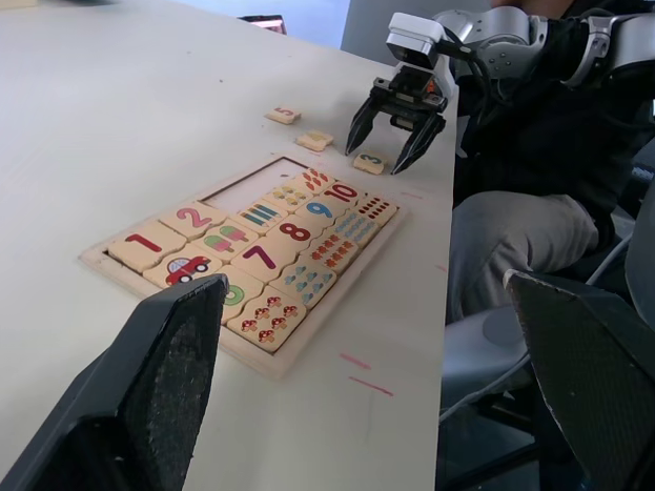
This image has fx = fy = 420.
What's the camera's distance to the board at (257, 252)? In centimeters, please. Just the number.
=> 24.6
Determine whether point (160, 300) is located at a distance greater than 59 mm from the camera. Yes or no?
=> Yes.
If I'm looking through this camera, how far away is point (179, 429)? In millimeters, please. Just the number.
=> 72
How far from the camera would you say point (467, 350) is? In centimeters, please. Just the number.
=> 45.3
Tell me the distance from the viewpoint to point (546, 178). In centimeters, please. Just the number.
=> 84.0
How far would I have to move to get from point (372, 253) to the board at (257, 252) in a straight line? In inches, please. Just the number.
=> 3.1
